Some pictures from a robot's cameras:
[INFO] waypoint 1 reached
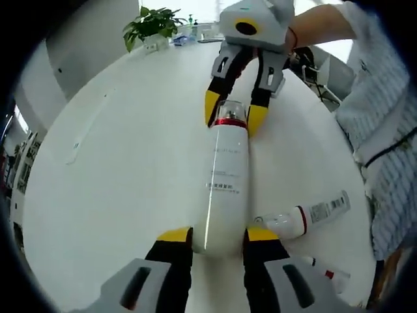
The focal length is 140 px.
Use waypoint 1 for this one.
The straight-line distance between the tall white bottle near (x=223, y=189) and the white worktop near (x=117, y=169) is 15.1cm.
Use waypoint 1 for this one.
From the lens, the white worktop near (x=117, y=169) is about 15.6cm away.
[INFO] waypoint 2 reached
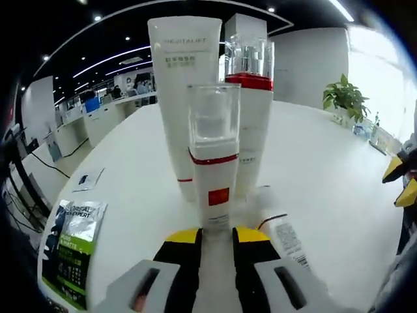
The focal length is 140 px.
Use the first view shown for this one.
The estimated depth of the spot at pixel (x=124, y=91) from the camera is 28.1cm.
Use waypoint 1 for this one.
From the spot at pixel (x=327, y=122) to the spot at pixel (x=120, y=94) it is 51.7cm.
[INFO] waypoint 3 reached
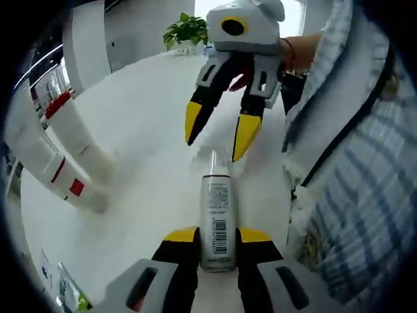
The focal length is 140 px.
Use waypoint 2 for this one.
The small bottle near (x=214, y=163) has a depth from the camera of 7.6cm.
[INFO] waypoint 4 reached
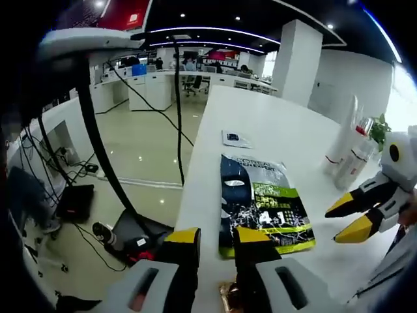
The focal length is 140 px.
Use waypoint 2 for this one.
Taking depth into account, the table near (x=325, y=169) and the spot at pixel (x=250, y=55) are 24.3cm apart.
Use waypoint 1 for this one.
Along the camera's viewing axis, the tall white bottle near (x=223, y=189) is 10.4cm out.
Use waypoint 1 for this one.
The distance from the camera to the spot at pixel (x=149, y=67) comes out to 37.7cm.
